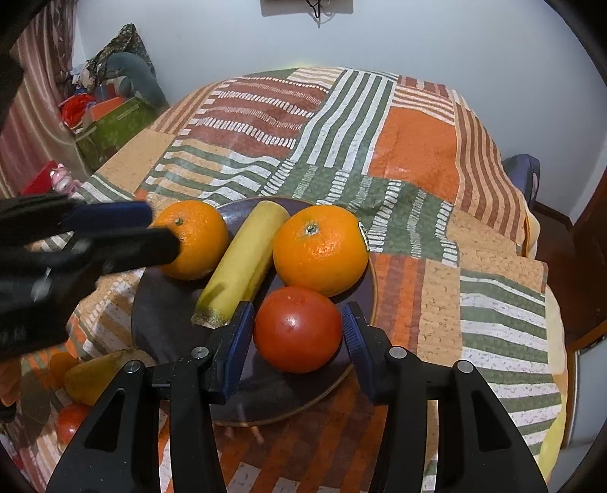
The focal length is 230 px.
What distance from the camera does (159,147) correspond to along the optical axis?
31.0 centimetres

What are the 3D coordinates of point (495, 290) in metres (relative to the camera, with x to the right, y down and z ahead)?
(0.168, 0.033, 0.143)

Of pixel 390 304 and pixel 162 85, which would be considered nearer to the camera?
pixel 390 304

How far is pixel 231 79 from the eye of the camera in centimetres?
35.4

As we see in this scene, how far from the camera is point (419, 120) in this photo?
285mm

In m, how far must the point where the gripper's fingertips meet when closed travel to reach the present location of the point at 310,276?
0.024

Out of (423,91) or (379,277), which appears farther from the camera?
(423,91)

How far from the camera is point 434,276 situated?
0.164 metres

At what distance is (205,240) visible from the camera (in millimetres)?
162

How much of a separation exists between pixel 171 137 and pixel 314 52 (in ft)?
2.992

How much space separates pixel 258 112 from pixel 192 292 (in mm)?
275

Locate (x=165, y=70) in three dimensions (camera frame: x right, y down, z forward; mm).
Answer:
(-786, -1084, 920)

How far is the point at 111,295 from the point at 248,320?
175mm

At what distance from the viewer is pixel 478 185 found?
22.9 cm

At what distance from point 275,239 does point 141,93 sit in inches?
59.35

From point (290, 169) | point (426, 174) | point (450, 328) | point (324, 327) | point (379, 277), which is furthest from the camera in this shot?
point (290, 169)

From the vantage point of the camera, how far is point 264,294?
0.555ft

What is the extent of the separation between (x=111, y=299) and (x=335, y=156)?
0.299m

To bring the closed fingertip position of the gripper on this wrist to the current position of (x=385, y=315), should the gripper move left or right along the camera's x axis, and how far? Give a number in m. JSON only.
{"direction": "right", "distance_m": 0.060}

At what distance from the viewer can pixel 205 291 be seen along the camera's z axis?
0.147 metres

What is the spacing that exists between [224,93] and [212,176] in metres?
0.184

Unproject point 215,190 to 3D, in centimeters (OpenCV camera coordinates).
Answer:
(-9.5, -7.1, 25.9)

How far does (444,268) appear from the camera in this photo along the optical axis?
0.166 meters

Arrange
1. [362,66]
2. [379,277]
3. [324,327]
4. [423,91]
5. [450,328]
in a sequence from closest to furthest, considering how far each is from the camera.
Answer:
[324,327] < [450,328] < [379,277] < [423,91] < [362,66]

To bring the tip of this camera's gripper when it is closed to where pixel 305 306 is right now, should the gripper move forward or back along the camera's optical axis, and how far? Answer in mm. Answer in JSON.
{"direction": "back", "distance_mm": 20}

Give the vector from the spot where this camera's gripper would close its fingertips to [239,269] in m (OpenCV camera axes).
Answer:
(-0.039, -0.024, 0.025)
